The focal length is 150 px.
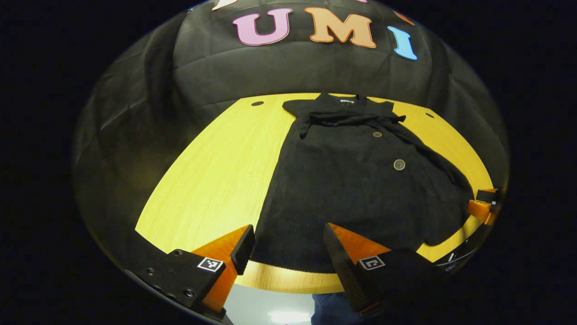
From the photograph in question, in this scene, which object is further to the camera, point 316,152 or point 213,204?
point 316,152

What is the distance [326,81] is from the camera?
1.972 ft

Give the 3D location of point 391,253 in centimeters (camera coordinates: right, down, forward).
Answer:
(7.0, 6.9, 6.0)

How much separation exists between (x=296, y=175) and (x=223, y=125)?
32.3 centimetres

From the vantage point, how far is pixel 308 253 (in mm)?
127

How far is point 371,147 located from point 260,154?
0.216 meters

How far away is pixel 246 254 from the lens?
101 mm

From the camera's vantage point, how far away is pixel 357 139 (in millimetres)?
272

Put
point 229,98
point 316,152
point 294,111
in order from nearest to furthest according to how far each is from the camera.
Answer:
1. point 316,152
2. point 294,111
3. point 229,98

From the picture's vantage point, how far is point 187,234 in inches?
5.79

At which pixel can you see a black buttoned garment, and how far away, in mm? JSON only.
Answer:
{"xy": [344, 181], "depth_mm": 201}

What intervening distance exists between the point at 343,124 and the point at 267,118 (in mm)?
215

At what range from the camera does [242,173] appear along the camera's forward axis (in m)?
0.236

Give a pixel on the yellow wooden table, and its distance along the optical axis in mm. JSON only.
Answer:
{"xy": [215, 172], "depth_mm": 244}

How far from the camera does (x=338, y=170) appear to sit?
0.217 metres

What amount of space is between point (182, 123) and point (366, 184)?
899mm

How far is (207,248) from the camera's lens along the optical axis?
0.265 ft

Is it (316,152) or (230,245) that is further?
(316,152)

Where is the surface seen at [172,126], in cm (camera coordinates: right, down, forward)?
(-60.7, -21.4, 55.6)
